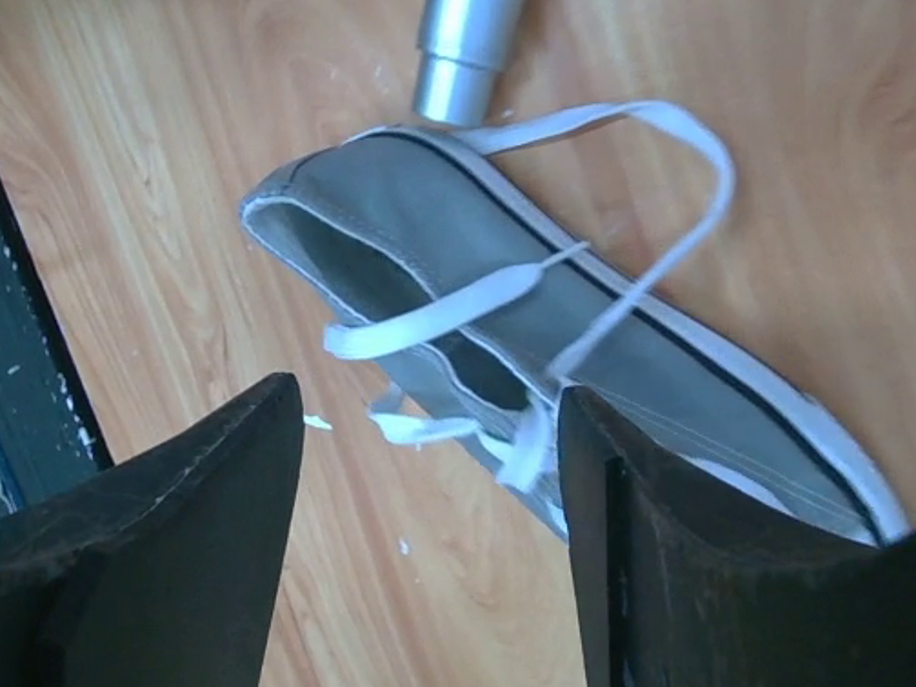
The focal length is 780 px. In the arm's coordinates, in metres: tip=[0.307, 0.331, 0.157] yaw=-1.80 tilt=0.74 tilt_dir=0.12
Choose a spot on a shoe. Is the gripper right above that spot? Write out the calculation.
Shoe: at (478, 300)
Spot straight below the gripper: (532, 304)
Gap right in the picture ≈ -0.015 m
Gap up in the picture ≈ 0.002 m
Picture right, in the arm's axes = (cos(yaw), sin(yaw)) = (cos(-1.80), sin(-1.80)) = (-0.227, -0.974)
Picture up, in the arm's axes = (-sin(yaw), cos(yaw)) = (0.974, -0.227)
Move = gap right · picture right + gap up · picture up = -0.015 · (-0.227, -0.974) + 0.002 · (0.974, -0.227) = (0.005, 0.014) m
New position = tip + move = (0.307, 0.331) + (0.005, 0.014) = (0.312, 0.345) m
Length of the move = √(0.005² + 0.014²) = 0.015 m
Lined up (within 0.02 m)? 0.015 < 0.02, so yes
